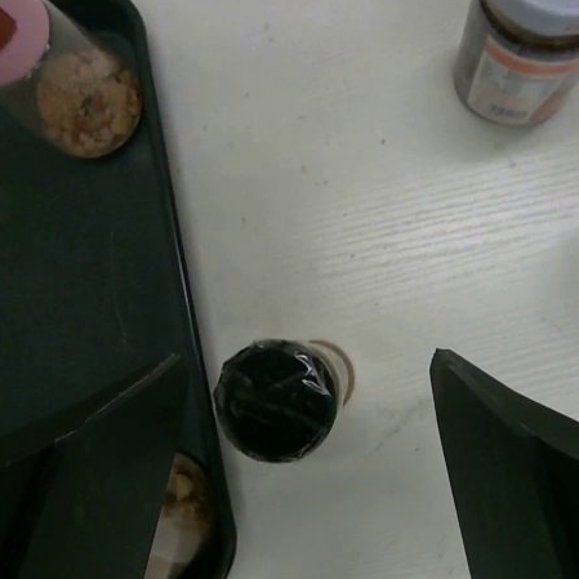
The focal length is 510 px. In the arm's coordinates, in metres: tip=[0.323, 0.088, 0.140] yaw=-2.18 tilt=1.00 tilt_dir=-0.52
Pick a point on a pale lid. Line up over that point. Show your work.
Pale lid: pixel (544, 9)
Spot straight below the gripper: (317, 363)
Gap right in the image ≈ 0.083 m
Gap up in the image ≈ 0.122 m
Image right, in the arm's axes = (cos(yaw), sin(yaw)) = (cos(-2.18), sin(-2.18)) = (-0.572, -0.820)
Image up, in the arm's axes = (-sin(yaw), cos(yaw)) = (0.820, -0.572)
Move = gap right * image right + gap up * image up = 0.083 * (-0.572, -0.820) + 0.122 * (0.820, -0.572) = (0.053, -0.138) m
New position = tip + move = (0.323, 0.088) + (0.053, -0.138) = (0.376, -0.050) m
Length of the move = sqrt(0.053^2 + (-0.138)^2) = 0.148 m
Lined up already (within 0.02 m)? 0.148 >= 0.02, so no
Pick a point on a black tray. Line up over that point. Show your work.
Black tray: pixel (48, 290)
Spot straight below the gripper: (317, 363)
Gap right in the image ≈ -0.176 m
Gap up in the image ≈ 0.044 m
Image right, in the arm's axes = (cos(yaw), sin(yaw)) = (cos(-2.18), sin(-2.18)) = (-0.572, -0.820)
Image up, in the arm's axes = (-sin(yaw), cos(yaw)) = (0.820, -0.572)
Move = gap right * image right + gap up * image up = -0.176 * (-0.572, -0.820) + 0.044 * (0.820, -0.572) = (0.137, 0.119) m
New position = tip + move = (0.323, 0.088) + (0.137, 0.119) = (0.460, 0.207) m
Length of the move = sqrt(0.137^2 + 0.119^2) = 0.181 m
Lined up already (within 0.02 m)? 0.181 >= 0.02, so no
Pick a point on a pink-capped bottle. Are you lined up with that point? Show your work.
Pink-capped bottle: pixel (68, 88)
Spot straight below the gripper: (317, 363)
Gap right in the image ≈ -0.126 m
Gap up in the image ≈ 0.133 m
Image right, in the arm's axes = (cos(yaw), sin(yaw)) = (cos(-2.18), sin(-2.18)) = (-0.572, -0.820)
Image up, in the arm's axes = (-sin(yaw), cos(yaw)) = (0.820, -0.572)
Move = gap right * image right + gap up * image up = -0.126 * (-0.572, -0.820) + 0.133 * (0.820, -0.572) = (0.181, 0.027) m
New position = tip + move = (0.323, 0.088) + (0.181, 0.027) = (0.504, 0.115) m
Length of the move = sqrt(0.181^2 + 0.027^2) = 0.183 m
Lined up (within 0.02 m)? 0.183 >= 0.02, so no
